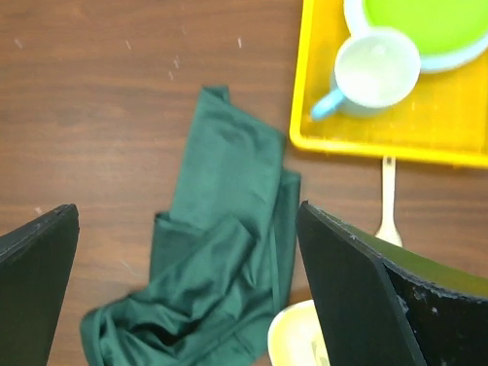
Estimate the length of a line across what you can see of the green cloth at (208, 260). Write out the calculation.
Physical size ≈ 19.6 cm
Edge pixels: (153, 232), (286, 301)
Apparent size = √((286 - 153)² + (301 - 232)²) = 150 px
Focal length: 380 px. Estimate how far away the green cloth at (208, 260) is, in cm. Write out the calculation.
Depth = focal length × physical size / apparent size = 380 × 19.6 / 150 = 49.7 cm
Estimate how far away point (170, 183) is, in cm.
53.5
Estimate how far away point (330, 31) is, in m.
0.507
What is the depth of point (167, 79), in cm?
55.4
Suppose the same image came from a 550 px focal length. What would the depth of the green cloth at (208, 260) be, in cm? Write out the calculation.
Depth = focal length × physical size / apparent size = 550 × 19.6 / 150 = 71.9 cm
